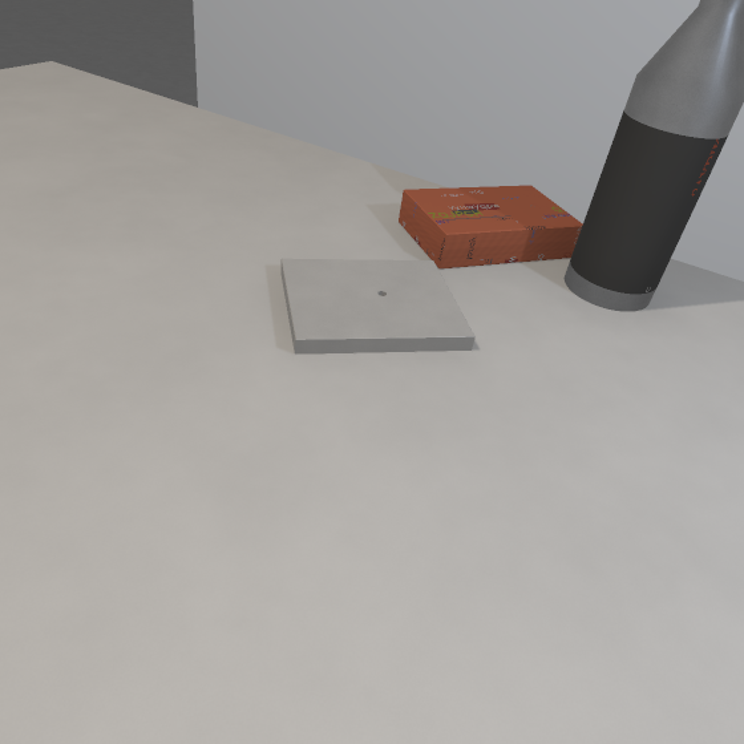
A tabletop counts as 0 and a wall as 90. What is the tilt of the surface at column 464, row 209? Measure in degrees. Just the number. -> 0
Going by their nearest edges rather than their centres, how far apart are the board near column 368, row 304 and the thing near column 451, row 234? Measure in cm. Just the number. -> 1.0
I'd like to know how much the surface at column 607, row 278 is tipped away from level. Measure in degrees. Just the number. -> 90
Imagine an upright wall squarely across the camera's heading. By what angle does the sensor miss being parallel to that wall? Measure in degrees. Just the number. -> 38
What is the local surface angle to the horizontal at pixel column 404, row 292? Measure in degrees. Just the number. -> 0
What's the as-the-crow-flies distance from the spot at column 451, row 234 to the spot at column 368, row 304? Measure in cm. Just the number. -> 9.9
